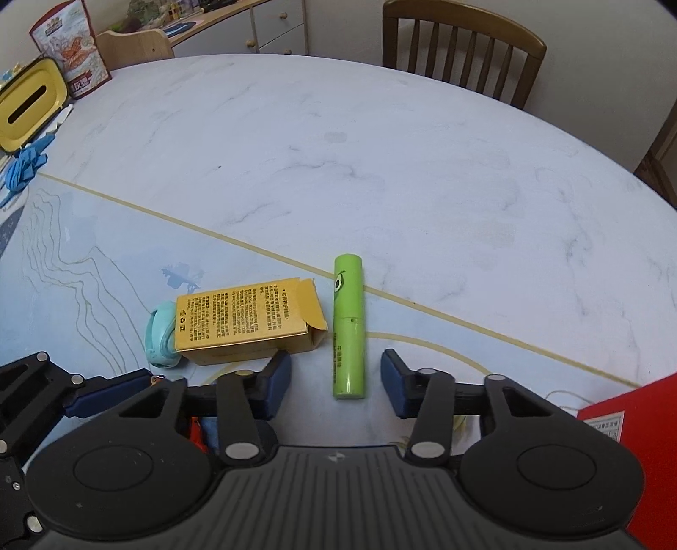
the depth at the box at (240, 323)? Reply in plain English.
It's about 15.0 centimetres away.
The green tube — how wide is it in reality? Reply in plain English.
Around 1.6 centimetres, I'd say.
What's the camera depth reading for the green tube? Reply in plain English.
It's roughly 17.8 centimetres from the lens.
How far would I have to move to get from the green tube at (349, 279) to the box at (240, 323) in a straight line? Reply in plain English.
~6.4 centimetres
